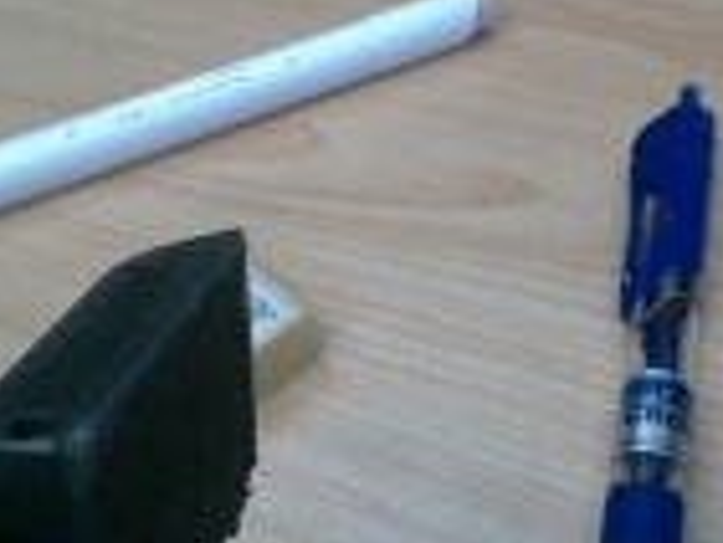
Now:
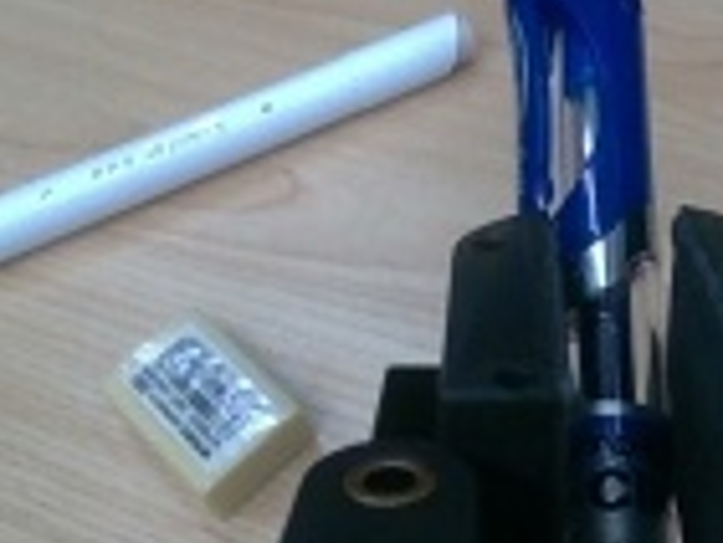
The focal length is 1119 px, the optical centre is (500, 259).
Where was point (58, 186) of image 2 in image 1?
[83, 127]
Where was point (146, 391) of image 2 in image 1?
hidden
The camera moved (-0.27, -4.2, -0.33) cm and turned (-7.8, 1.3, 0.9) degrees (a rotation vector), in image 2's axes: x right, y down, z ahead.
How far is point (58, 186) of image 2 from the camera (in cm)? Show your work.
In image 1: (83, 127)
Lens distortion: small
Corrected for the turn = (83, 127) rotated by (7.8, -1.3, -0.9) degrees = (39, -26)
Shift in y = -26 − 186 = -212 px
Pixels from centre = -26 − 259 = -285 px
Depth = (focal length × move down − pixels from centre × move ahead) / shift = (1119 × (-4.2) − (-285) × (-0.33)) / (-212) = (-4699.8 − 94.05) / (-212) = -4793.85 / (-212) = 22.6 cm
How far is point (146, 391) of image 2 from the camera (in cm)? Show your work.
In image 1: hidden, so can't triangulate
Estimated depth ≈ 19.5 cm
